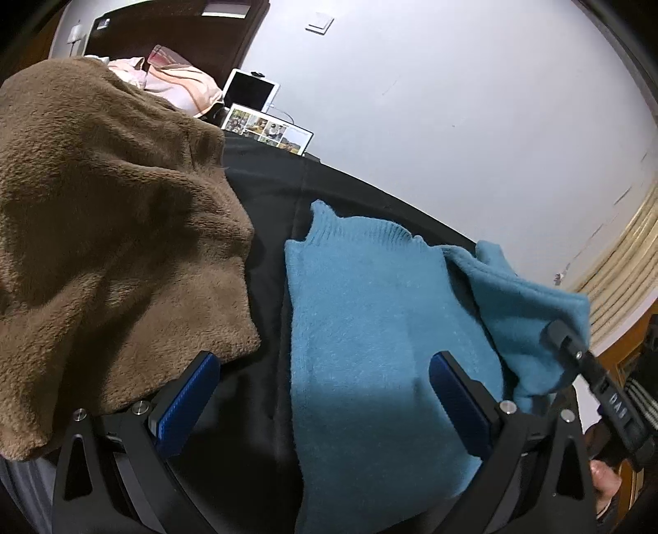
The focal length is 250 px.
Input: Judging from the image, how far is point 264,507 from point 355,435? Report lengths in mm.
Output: 69 millimetres
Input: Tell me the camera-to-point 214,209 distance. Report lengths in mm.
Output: 161 millimetres
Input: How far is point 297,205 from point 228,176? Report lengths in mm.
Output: 93 millimetres
